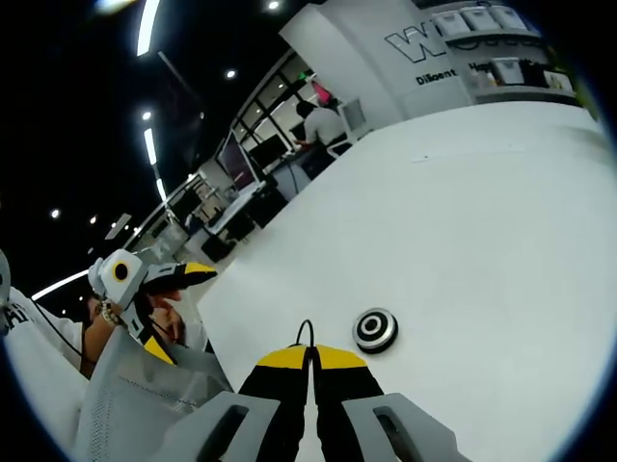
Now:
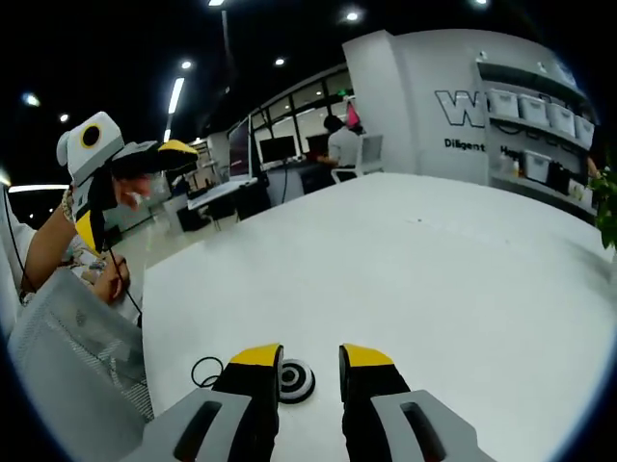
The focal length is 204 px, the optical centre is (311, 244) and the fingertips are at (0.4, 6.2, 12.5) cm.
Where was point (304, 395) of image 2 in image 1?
[388, 342]
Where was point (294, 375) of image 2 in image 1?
[376, 324]
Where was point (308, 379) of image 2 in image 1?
[391, 326]
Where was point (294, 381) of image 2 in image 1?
[377, 329]
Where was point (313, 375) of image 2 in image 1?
[396, 321]
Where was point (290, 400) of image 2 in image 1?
[375, 350]
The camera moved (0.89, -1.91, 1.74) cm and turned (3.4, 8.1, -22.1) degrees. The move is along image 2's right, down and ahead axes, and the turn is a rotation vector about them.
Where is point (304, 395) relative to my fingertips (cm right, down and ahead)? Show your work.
Same point in image 1: (388, 342)
Lens distortion: too large to triangulate
Estimated depth ≈ 13.8 cm
Right of the camera ≈ -0.5 cm
Down from the camera ≈ 12.9 cm
Offset = (right, down, depth) − fingertips = (-0.5, 12.9, 13.8) − (0.4, 6.2, 12.5) = (-0.9, 6.7, 1.3) cm
Between the fingers? no
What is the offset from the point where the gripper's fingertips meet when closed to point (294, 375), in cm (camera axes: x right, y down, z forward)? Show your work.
Same point in image 1: (376, 324)
Lens distortion: too large to triangulate
Estimated depth ≈ 15.1 cm
Right of the camera ≈ -1.4 cm
Down from the camera ≈ 11.5 cm
Offset = (right, down, depth) − fingertips = (-1.4, 11.5, 15.1) − (0.4, 6.2, 12.5) = (-1.8, 5.3, 2.6) cm
Between the fingers? no
